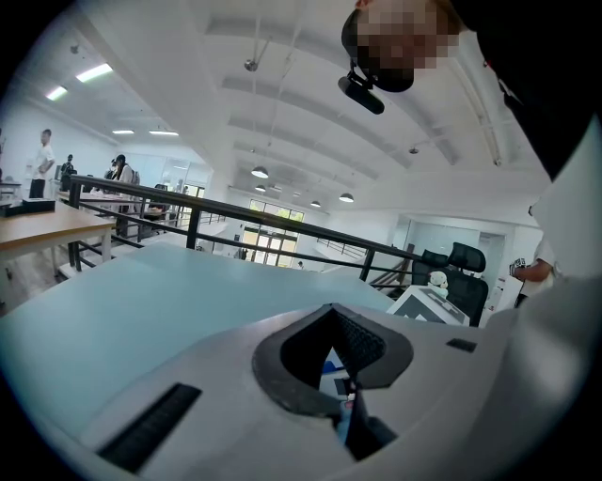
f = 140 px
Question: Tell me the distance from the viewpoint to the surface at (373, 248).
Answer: Maybe 117.8cm.

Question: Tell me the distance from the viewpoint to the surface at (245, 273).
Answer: Maybe 57.2cm.

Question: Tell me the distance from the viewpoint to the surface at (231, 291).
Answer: Maybe 40.9cm.

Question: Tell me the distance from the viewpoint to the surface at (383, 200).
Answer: Maybe 466.2cm.

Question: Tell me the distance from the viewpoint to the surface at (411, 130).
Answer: Maybe 228.9cm.

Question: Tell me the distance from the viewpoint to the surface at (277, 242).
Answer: Maybe 734.5cm.

